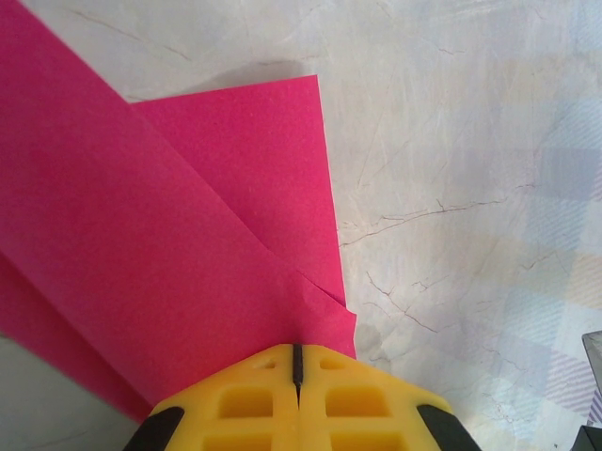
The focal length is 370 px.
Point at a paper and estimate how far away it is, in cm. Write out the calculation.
Location: (136, 254)
Edge pixels: (29, 347), (189, 164)
Size in the image = √((189 − 29)² + (347 − 164)²) = 243 px
Physical size ≈ 3.8 cm
Depth = focal length × physical size / size in the image = 370 × 3.8 / 243 = 5.8 cm
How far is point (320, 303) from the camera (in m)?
0.093
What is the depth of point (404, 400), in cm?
6.5
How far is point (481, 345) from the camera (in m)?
0.187
